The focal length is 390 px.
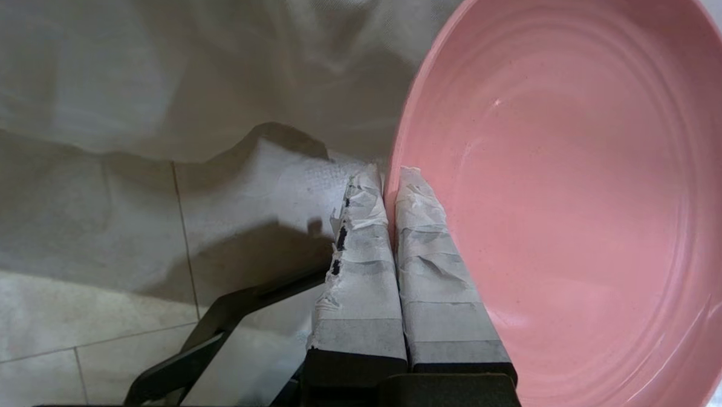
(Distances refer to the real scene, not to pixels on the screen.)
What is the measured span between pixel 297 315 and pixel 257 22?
32.3 cm

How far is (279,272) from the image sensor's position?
66.9 centimetres

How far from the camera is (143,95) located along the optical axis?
25.0cm

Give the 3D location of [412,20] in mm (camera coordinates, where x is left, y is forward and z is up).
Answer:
(-26, 198, 92)

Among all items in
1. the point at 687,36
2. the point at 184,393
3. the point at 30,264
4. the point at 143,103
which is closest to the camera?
the point at 687,36

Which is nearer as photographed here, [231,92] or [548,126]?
[548,126]

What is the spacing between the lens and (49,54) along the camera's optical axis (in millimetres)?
216

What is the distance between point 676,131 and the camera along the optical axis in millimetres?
182

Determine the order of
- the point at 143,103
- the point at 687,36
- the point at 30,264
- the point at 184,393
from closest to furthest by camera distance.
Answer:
the point at 687,36
the point at 143,103
the point at 184,393
the point at 30,264

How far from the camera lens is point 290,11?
19.3 cm

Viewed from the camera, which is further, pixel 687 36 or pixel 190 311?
pixel 190 311

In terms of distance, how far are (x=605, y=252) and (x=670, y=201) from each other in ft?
0.138

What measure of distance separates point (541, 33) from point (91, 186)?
0.618m

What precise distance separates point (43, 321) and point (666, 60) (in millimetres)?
758

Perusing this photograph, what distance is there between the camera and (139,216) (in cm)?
58.9

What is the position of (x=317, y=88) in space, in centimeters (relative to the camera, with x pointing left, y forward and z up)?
(2.7, 24.1, 7.0)

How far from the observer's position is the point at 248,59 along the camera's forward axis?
22.5cm

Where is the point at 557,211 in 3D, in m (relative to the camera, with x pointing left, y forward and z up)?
(-0.086, 0.174, -0.004)

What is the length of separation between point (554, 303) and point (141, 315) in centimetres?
62.8

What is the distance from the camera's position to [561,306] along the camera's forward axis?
174mm

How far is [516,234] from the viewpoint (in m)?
0.169

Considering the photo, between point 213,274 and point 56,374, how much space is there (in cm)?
27.0

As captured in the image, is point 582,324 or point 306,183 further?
point 306,183
